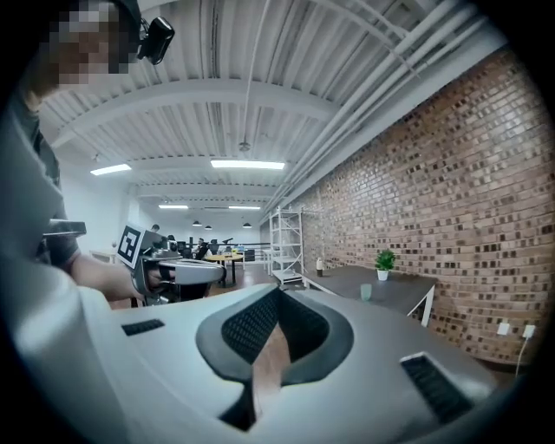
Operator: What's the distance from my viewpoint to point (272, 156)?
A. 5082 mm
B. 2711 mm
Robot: B
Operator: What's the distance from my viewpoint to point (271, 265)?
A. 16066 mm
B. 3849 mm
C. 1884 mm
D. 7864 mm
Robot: B
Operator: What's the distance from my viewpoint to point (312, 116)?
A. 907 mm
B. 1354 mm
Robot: B
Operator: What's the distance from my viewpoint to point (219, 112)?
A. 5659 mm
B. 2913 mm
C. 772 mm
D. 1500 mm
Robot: D
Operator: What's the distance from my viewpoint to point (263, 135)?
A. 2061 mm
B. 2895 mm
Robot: A
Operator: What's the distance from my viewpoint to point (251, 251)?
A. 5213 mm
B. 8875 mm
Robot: A
